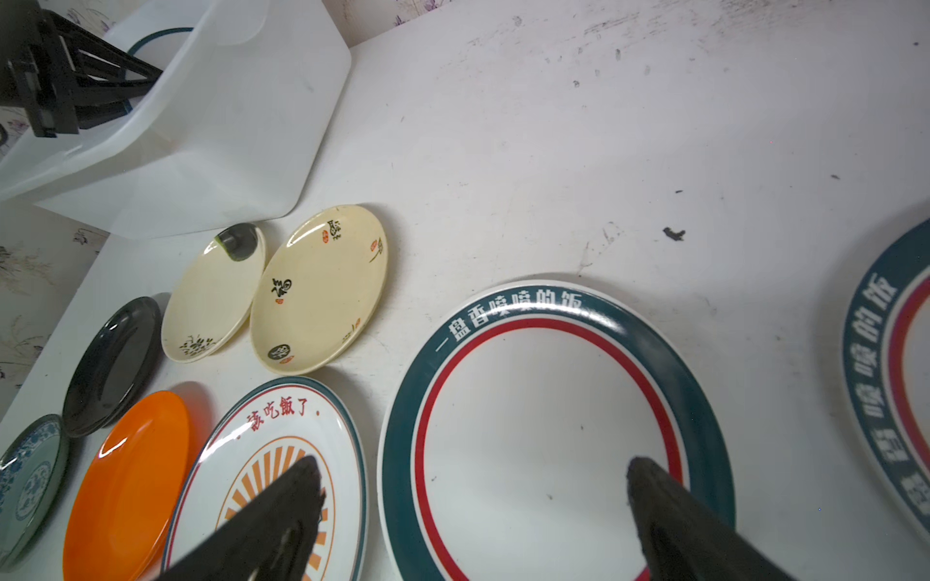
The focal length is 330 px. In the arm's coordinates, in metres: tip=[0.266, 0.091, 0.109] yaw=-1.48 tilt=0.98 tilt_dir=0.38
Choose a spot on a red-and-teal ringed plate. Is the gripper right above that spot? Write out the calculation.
Red-and-teal ringed plate: pixel (547, 388)
Where the gripper would land: (539, 465)
Offset right in the picture ≈ 0.008 m
Offset up in the picture ≈ 0.037 m
Picture right, in the arm's axes = (cos(yaw), sin(yaw)) = (cos(-1.48), sin(-1.48)) = (0.091, -0.996)
Picture up, in the arm's axes = (-sin(yaw), cos(yaw)) = (0.996, 0.091)
Move = offset right * picture right + offset up * picture up = 0.008 * (0.091, -0.996) + 0.037 * (0.996, 0.091) = (0.038, -0.005) m
Target = tip + move = (0.266, 0.091) + (0.038, -0.005) = (0.304, 0.086) m
Length of the move = sqrt(0.038^2 + (-0.005)^2) = 0.038 m
Lined up (within 0.02 m)? 0.038 >= 0.02, so no
